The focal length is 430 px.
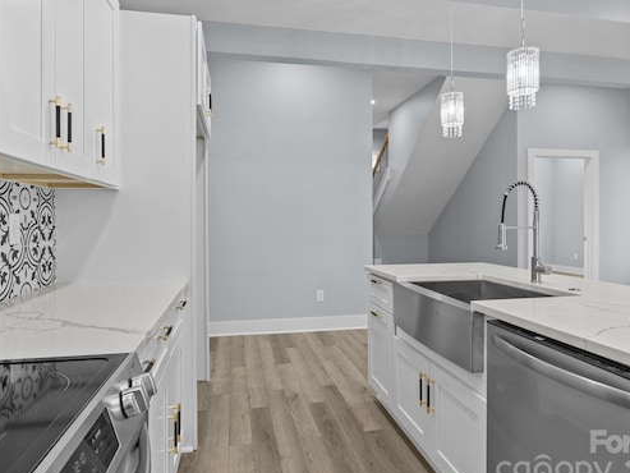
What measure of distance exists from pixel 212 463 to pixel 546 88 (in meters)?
6.03

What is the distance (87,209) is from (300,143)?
3033 millimetres

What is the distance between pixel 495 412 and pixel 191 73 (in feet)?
6.56

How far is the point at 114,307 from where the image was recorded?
5.09ft

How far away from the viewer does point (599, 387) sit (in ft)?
3.43

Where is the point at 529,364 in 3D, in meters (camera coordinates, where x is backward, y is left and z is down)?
(-1.29, -0.64, 0.38)

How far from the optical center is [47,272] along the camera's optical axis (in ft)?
6.53

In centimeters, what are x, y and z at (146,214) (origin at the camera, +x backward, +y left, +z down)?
(-213, 84, -11)

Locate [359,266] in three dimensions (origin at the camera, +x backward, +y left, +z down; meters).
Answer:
(-5.03, -0.52, 0.35)

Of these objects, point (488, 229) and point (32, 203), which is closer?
point (32, 203)

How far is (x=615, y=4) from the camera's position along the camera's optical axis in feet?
11.1

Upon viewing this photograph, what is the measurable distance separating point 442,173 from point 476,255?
136 centimetres

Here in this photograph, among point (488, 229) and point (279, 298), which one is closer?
point (279, 298)

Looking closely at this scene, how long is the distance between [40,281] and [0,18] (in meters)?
1.25

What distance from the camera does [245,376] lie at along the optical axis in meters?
3.41

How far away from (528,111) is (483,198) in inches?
51.3

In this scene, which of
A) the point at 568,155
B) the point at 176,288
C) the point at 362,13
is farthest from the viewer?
the point at 568,155

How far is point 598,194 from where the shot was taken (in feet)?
20.1

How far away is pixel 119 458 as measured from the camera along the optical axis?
2.63 feet

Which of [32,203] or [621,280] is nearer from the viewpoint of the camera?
[32,203]

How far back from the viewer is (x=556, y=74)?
4.14m

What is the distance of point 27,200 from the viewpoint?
182 centimetres

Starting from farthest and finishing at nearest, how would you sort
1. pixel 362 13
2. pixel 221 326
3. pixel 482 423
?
pixel 221 326
pixel 362 13
pixel 482 423
